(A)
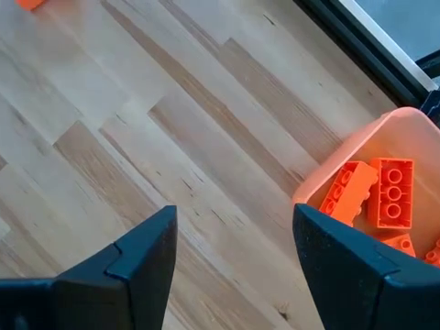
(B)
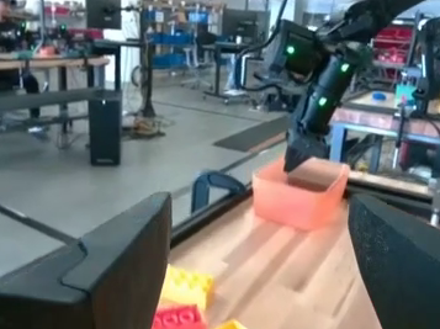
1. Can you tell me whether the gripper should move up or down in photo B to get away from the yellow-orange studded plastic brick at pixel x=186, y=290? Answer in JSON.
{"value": "up"}
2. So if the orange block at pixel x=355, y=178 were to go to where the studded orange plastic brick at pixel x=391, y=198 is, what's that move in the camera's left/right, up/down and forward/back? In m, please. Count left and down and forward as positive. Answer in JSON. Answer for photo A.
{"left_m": -0.038, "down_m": 0.019, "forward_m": 0.011}
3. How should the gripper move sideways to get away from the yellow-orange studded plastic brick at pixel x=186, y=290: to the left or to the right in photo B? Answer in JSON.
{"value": "right"}
